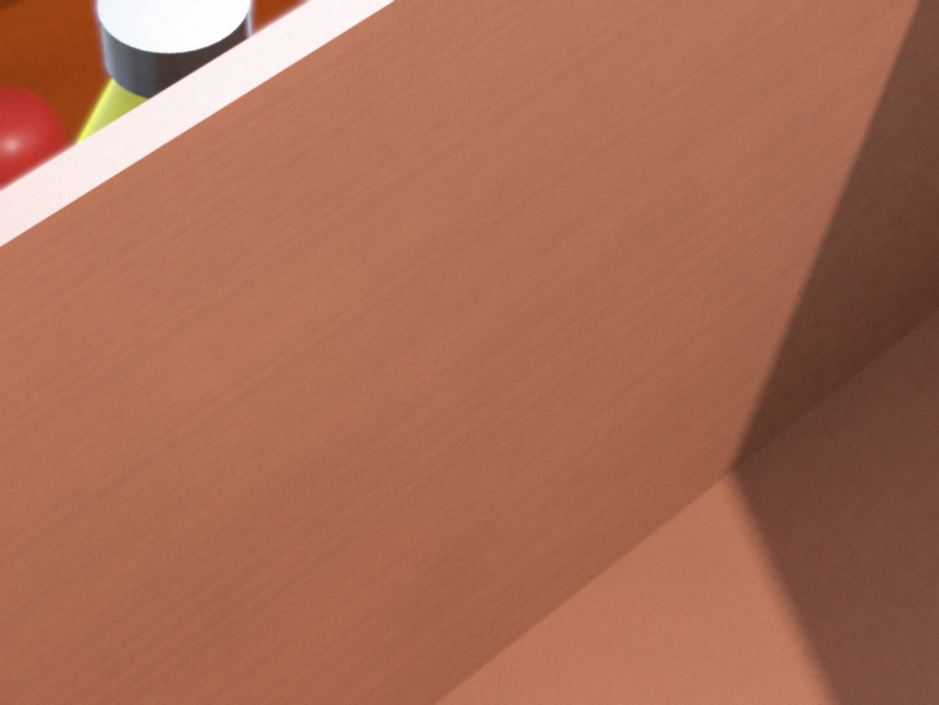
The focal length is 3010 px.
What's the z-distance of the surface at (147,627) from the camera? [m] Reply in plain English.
The surface at (147,627) is at a depth of 0.594 m.
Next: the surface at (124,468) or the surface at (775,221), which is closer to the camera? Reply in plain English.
Measured from the camera, the closer of the surface at (124,468) and the surface at (775,221) is the surface at (124,468).
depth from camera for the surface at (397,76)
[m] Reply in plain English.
From where the picture was taken, the surface at (397,76) is about 0.554 m away.
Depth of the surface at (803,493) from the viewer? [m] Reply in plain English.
Measured from the camera, the surface at (803,493) is 0.745 m away.
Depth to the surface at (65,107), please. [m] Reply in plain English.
The estimated depth of the surface at (65,107) from the camera is 1.997 m.
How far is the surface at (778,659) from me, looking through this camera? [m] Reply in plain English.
The distance from the camera to the surface at (778,659) is 0.710 m.
